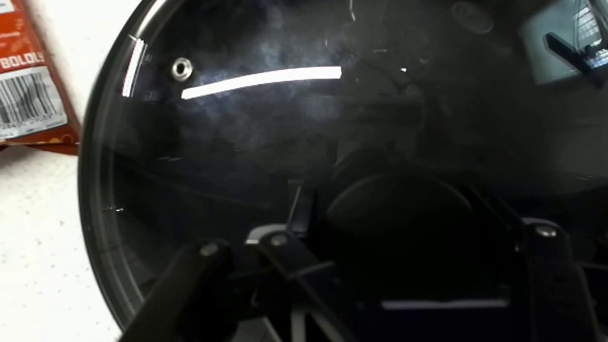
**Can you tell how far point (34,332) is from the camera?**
It's 11.6 inches away.

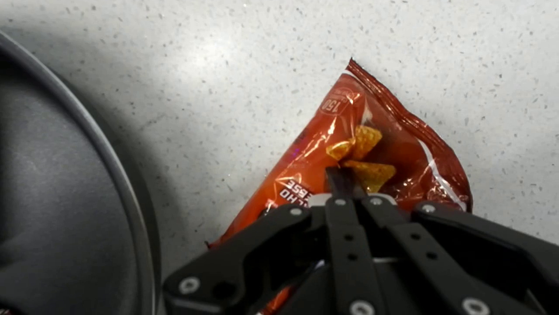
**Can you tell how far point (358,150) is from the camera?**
It's 6.6 inches away.

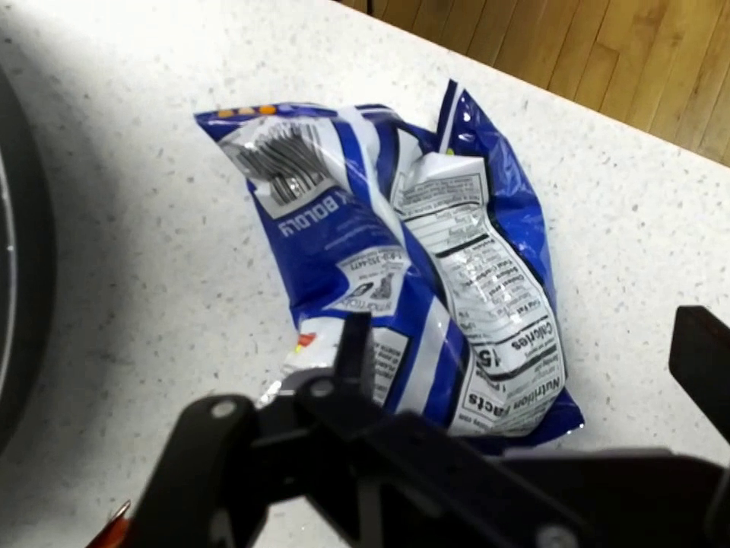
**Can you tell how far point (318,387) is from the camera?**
It's 4.5 inches away.

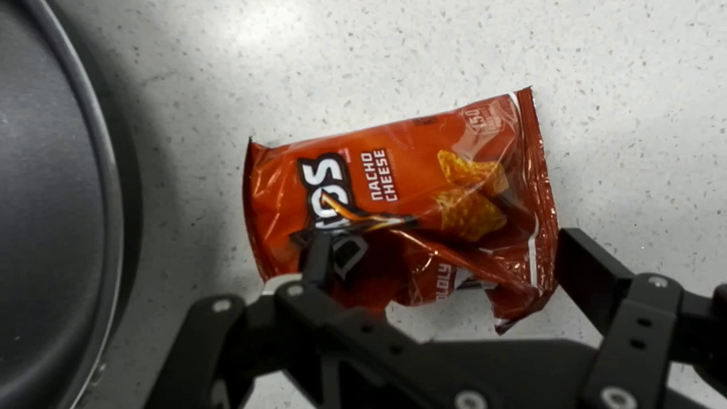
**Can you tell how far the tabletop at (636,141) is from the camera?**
It's 9.4 inches away.

